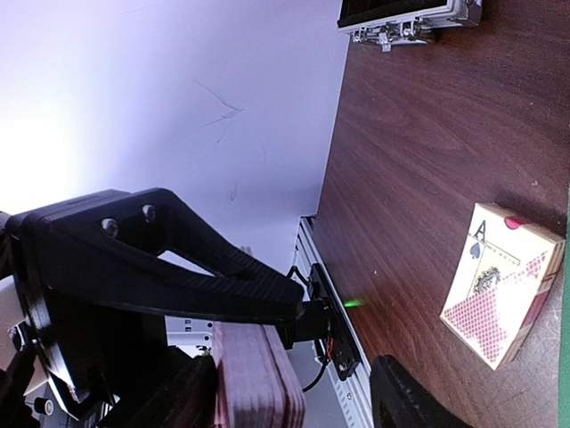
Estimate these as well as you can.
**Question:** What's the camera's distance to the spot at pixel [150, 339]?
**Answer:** 134 mm

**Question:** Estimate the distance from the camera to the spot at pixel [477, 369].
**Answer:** 176 mm

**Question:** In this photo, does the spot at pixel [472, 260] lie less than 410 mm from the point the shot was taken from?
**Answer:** yes

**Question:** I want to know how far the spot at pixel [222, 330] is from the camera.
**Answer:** 75 mm

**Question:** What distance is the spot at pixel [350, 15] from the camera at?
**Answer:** 272 mm

